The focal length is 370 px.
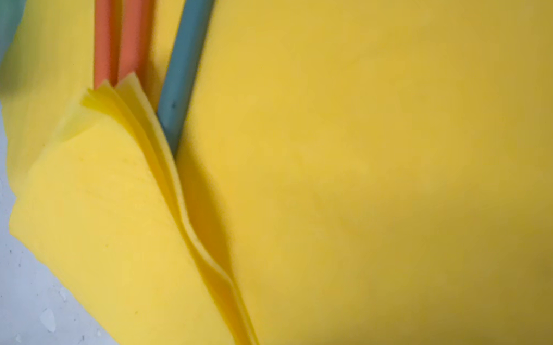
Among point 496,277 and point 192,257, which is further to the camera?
point 192,257

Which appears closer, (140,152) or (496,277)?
(496,277)

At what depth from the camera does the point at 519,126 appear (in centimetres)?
6.1

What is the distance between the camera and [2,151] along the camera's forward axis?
182 mm

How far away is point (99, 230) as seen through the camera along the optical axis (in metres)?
0.111

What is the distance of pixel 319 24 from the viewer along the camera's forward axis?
3.02 inches

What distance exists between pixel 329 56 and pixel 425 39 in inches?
0.65

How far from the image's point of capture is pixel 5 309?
0.617 ft

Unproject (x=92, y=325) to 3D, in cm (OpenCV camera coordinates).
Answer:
(-7.3, 5.7, 13.2)

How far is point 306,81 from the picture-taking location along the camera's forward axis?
78 millimetres

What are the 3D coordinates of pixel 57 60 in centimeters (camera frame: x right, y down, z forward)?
(-8.7, -4.2, 13.6)

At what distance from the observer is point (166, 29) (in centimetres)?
10.1

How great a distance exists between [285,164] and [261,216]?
13 mm

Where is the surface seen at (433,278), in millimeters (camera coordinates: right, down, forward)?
(26, 17, 67)

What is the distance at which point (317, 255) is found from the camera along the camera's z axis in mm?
78

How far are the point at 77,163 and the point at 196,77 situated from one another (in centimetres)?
5.0

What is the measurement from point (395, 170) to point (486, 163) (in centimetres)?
1.3

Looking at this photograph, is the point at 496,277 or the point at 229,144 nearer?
the point at 496,277

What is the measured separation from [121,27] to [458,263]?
4.13 inches

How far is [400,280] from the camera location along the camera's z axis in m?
0.070
